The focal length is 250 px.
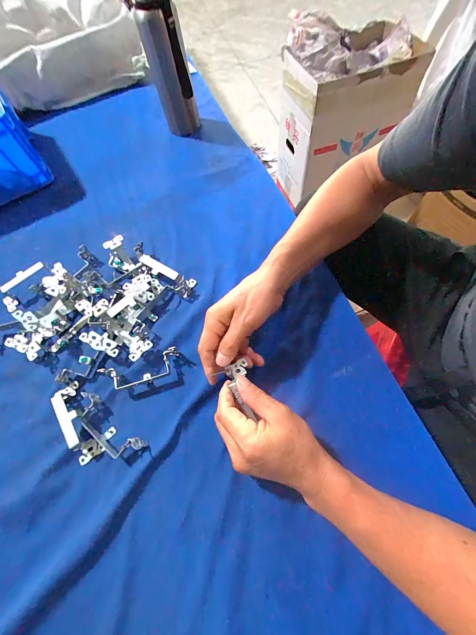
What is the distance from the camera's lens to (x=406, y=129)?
11.39 inches

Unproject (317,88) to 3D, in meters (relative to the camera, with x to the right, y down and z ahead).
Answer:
(0.237, -0.678, 0.749)

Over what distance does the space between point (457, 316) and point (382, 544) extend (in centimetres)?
33.4

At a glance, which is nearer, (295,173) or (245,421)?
(245,421)

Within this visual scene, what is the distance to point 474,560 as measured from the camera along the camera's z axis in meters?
0.21

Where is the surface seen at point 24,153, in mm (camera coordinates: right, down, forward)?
(-398, -305, 470)

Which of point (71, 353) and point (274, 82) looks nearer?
point (71, 353)

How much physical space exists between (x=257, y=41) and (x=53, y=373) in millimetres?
2562

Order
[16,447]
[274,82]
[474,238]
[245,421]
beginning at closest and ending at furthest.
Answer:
[245,421] → [16,447] → [474,238] → [274,82]

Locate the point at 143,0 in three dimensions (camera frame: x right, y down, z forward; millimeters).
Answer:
(-142, -478, 380)

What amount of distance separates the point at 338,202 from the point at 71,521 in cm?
50.7

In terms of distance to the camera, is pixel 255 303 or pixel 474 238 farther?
pixel 474 238

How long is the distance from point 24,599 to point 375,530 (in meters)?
0.35

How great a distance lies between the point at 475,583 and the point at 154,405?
34.6 centimetres

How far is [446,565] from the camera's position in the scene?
0.21 metres

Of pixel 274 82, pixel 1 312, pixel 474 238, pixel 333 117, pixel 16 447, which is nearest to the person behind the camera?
pixel 16 447

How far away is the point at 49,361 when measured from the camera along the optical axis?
368mm

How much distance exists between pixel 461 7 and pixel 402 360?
1.29 m

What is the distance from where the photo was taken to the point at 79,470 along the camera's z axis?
0.31 metres

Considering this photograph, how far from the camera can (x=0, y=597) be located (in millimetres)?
259

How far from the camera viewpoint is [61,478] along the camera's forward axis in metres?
0.31

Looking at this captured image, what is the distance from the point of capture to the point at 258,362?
0.33 meters

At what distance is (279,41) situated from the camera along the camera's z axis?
188.3 centimetres
